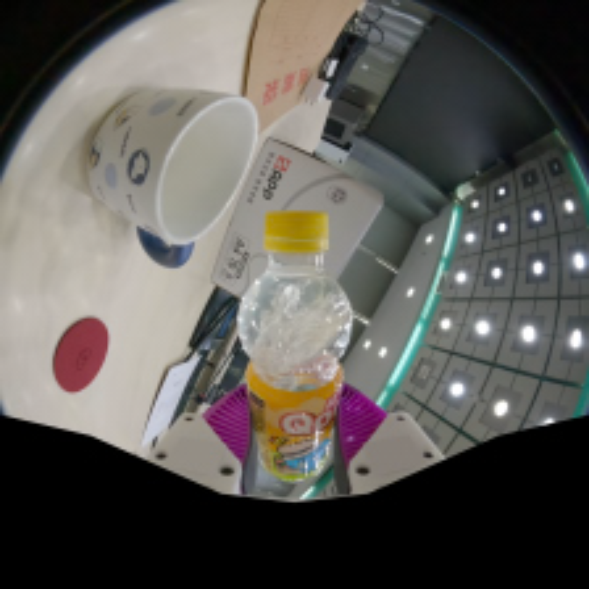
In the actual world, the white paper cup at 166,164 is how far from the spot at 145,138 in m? Measured in 3D, the distance from the white paper cup at 166,164 to the spot at 145,138 is 0.023 m.
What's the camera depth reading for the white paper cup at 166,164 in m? The estimated depth of the white paper cup at 166,164 from the camera is 0.070 m.
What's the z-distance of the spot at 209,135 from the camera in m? The spot at 209,135 is at a depth of 0.131 m.
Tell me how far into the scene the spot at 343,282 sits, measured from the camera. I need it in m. The distance from the camera to the spot at 343,282 is 5.219 m.
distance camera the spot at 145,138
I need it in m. From the viewpoint of this photo, the spot at 145,138 is 0.065 m away.
